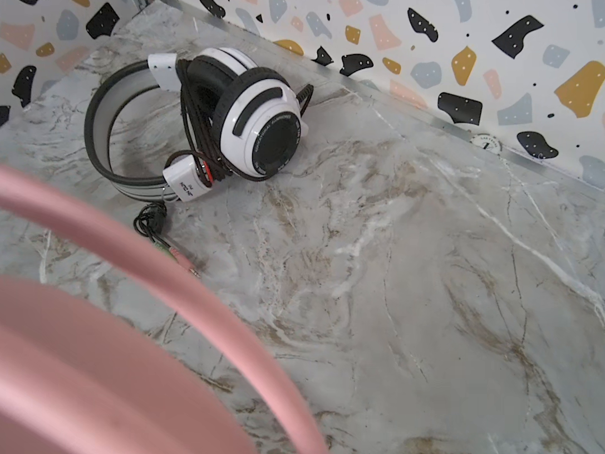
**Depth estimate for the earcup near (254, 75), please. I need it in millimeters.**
354 mm.

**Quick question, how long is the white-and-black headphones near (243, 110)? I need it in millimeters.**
232 mm.

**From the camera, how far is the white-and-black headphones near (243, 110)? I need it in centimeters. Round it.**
35 cm.

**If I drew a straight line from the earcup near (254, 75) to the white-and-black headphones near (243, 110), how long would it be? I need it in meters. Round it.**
0.04 m.

